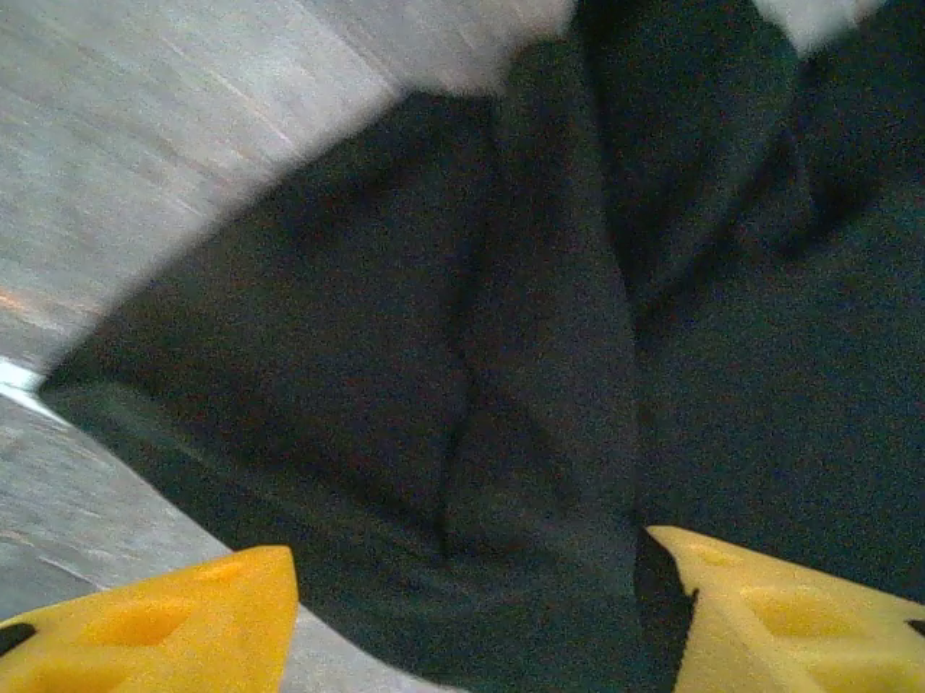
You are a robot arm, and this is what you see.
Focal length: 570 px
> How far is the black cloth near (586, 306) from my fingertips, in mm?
108 mm.
